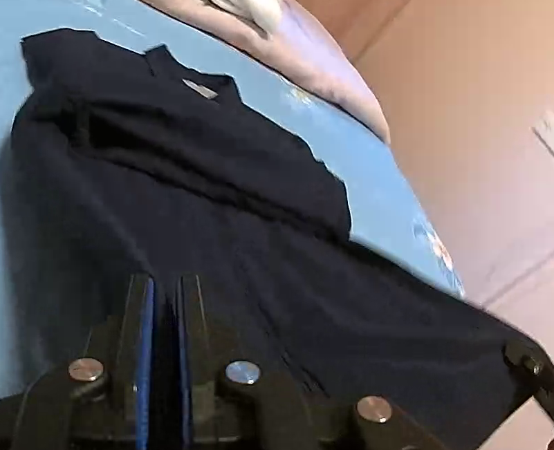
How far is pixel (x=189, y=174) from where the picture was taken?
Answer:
Estimated at 16.2in.
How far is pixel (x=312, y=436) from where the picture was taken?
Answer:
Estimated at 2.6in.
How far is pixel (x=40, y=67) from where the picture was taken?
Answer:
Estimated at 14.5in.
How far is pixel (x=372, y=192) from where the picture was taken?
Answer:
Estimated at 33.7in.
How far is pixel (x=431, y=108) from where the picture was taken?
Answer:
Estimated at 60.0in.
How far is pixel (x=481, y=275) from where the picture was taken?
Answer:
Estimated at 49.7in.
